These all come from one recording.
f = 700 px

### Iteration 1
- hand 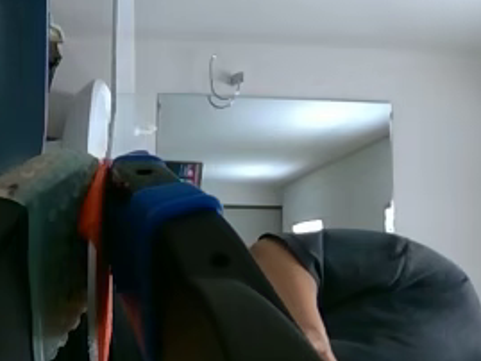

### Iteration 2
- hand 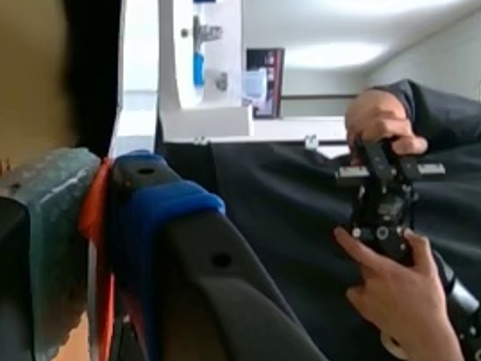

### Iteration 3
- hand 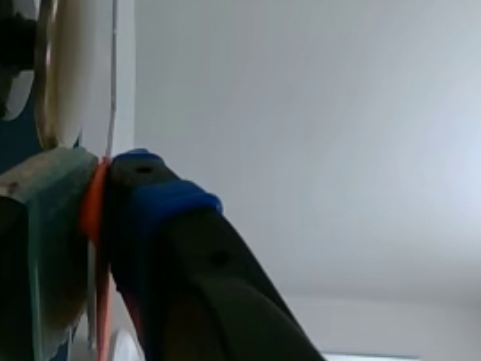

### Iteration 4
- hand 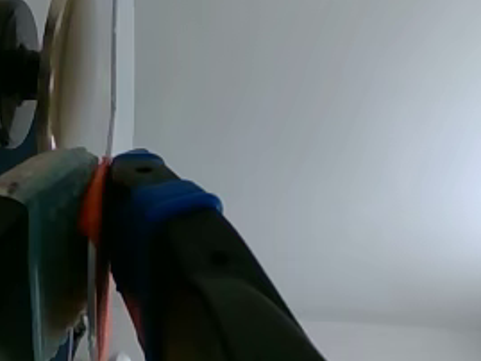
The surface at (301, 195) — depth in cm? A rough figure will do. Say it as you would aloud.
One hundred eighty-eight centimetres.
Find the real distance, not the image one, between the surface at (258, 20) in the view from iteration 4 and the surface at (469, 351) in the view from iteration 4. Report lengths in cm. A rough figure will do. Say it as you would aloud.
One hundred eighty-two centimetres.
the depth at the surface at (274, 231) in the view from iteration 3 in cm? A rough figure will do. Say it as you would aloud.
Two hundred twenty-two centimetres.
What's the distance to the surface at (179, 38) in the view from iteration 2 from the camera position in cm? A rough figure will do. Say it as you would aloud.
Two hundred twenty-four centimetres.
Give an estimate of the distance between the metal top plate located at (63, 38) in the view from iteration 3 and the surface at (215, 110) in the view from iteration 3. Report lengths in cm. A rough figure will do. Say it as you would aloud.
One hundred fifty-one centimetres.
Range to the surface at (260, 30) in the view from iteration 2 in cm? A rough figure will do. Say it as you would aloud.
Two hundred eighty-seven centimetres.
